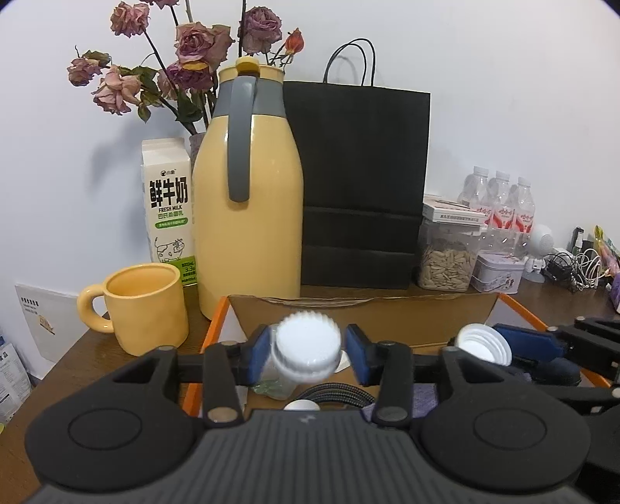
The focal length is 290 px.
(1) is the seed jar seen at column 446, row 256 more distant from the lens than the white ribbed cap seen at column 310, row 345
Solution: Yes
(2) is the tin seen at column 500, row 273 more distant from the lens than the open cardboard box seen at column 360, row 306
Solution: Yes
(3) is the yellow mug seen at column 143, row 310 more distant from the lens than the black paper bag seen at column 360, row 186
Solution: No
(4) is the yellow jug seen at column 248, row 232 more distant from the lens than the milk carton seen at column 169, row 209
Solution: No
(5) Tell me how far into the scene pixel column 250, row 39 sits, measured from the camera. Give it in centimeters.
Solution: About 29.4 centimeters.
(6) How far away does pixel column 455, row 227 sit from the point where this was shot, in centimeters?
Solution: The depth is 40.9 centimeters.
